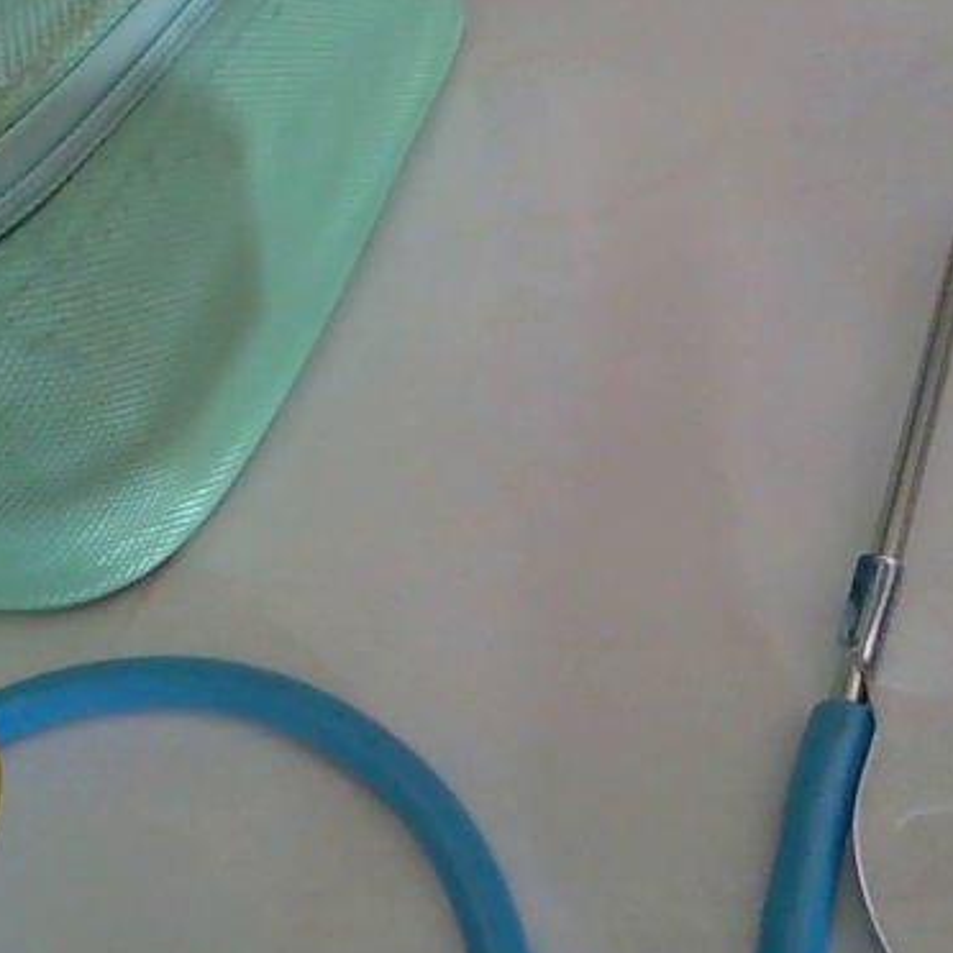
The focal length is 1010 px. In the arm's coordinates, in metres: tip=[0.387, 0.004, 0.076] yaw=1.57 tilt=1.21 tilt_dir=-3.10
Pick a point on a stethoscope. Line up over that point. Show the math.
Stethoscope: at (905, 488)
Where the gripper would land: (554, 923)
Offset right in the image ≈ 0.064 m
Offset up in the image ≈ 0.064 m
Image right, in the arm's axes = (cos(yaw), sin(yaw)) = (cos(1.57), sin(1.57)) = (0.001, 1.000)
Image up, in the arm's axes = (-sin(yaw), cos(yaw)) = (-1.000, 0.001)
Move = offset right × image right + offset up × image up = 0.064 × (0.001, 1.000) + 0.064 × (-1.000, 0.001) = (-0.064, 0.064) m
Target = tip + move = (0.387, 0.004) + (-0.064, 0.064) = (0.323, 0.068) m
Length of the move = √((-0.064)² + 0.064²) = 0.091 m
Lined up before the move (within 0.02 m)? 0.091 ≥ 0.02, so no
